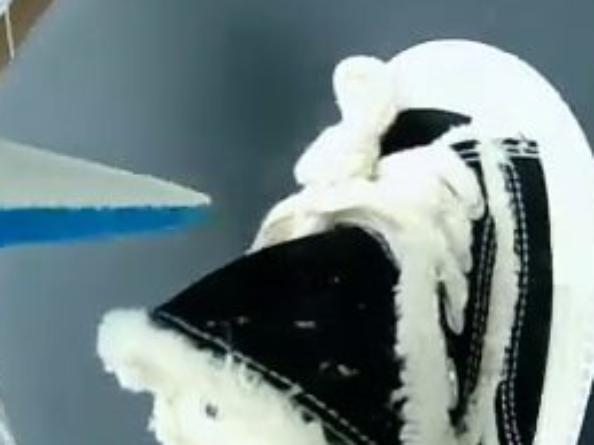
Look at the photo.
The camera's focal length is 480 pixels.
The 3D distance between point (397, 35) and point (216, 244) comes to 6.0 inches.
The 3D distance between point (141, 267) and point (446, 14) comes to 9.1 inches.
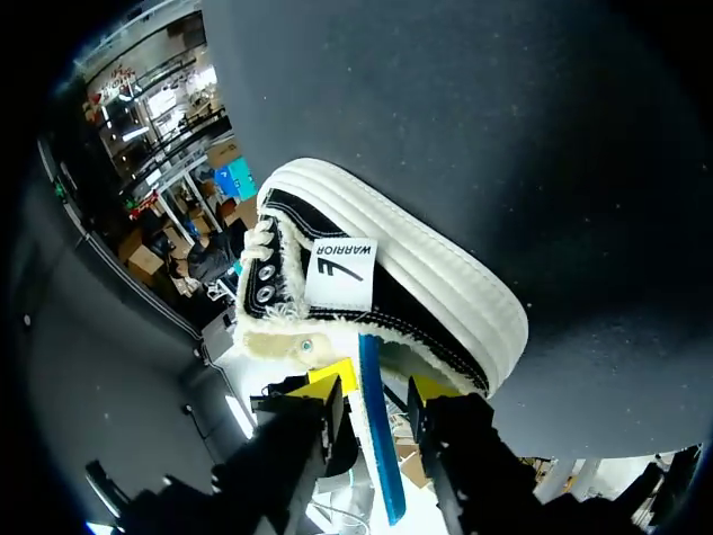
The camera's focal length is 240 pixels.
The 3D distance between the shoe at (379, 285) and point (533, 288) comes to 2.8 inches.
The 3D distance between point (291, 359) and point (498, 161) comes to 7.0 inches.
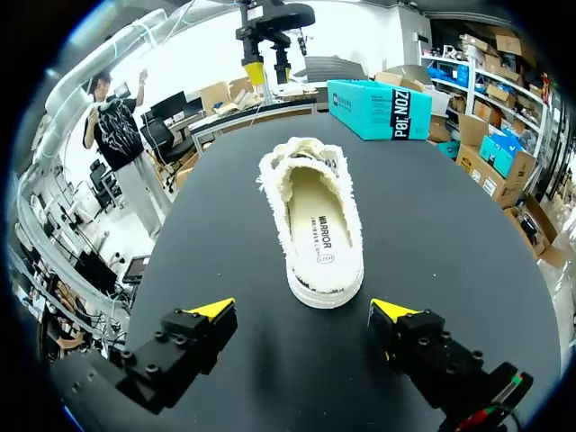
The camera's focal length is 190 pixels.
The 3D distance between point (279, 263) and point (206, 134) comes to 54.8 inches.
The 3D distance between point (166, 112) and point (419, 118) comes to 126.0 inches.
